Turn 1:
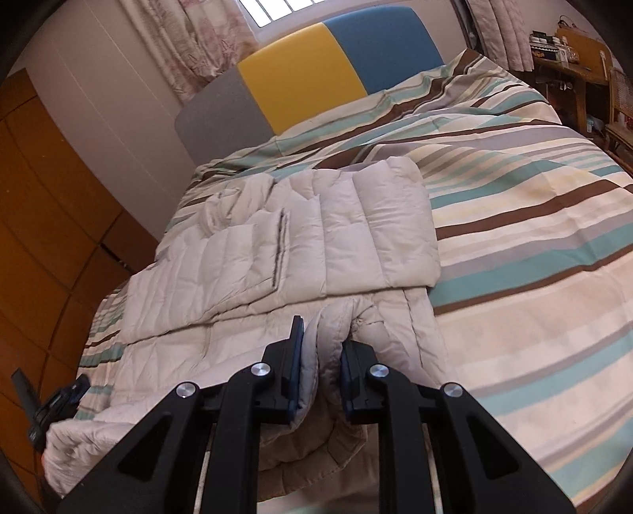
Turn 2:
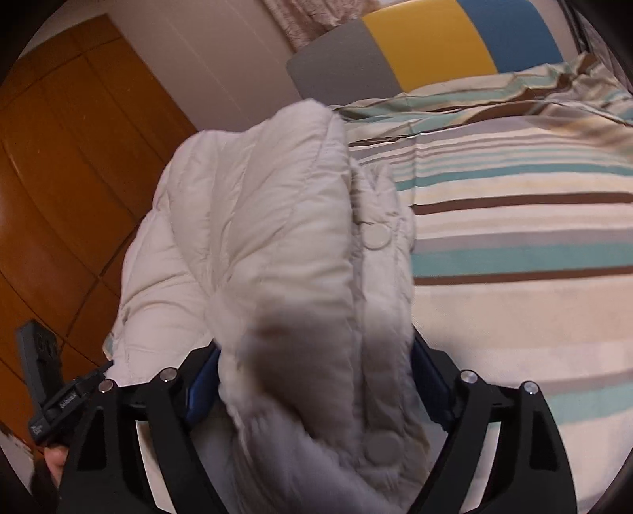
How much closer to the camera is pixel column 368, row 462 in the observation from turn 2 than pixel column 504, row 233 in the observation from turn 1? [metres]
0.127 meters
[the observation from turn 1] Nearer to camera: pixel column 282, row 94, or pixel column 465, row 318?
pixel column 465, row 318
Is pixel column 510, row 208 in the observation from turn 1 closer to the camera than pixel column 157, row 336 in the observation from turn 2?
no
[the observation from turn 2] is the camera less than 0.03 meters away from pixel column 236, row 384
no
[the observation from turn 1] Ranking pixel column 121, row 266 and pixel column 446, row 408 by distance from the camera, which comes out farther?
pixel column 121, row 266
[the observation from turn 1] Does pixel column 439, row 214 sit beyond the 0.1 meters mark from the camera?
yes
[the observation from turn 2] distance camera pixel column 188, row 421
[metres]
0.056 meters
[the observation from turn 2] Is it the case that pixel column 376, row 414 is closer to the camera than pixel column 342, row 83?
yes
